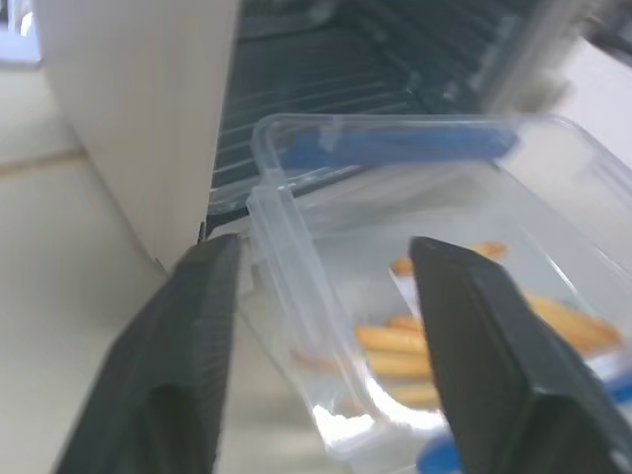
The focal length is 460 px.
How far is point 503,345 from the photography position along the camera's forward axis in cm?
6.4

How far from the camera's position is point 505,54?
28.6 cm

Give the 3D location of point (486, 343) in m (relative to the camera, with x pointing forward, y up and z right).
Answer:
(0.067, -0.015, 0.025)

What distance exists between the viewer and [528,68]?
0.918 feet

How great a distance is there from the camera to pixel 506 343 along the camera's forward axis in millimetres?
64

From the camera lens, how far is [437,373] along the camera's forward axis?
0.083 m

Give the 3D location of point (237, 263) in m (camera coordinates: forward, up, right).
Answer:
(0.094, -0.005, -0.016)

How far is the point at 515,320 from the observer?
0.067m

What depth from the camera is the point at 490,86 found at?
302mm

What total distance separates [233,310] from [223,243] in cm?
1.3

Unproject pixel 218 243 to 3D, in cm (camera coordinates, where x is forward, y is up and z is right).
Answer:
(8.9, -0.1, -1.9)

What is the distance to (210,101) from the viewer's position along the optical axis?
0.437 feet

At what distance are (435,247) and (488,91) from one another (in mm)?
255

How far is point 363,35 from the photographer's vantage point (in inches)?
15.09
